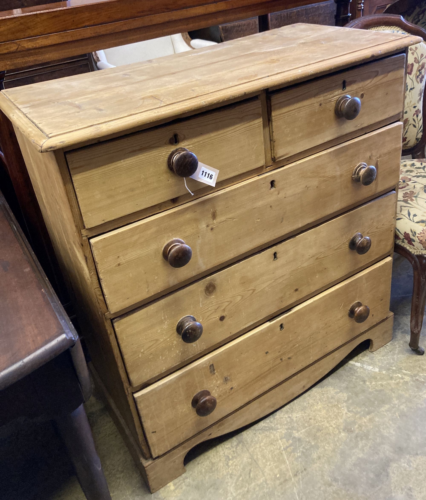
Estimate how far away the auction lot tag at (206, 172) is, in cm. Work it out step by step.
Edge pixels: (190, 176), (214, 186)
Physical size ~ 5.3 cm
Size in the image = sqrt((214 - 190)**2 + (186 - 176)**2) = 26 px
Focal length ~ 450 px
Depth = focal length * physical size / size in the image = 450 * 5.3 / 26 = 91.7 cm
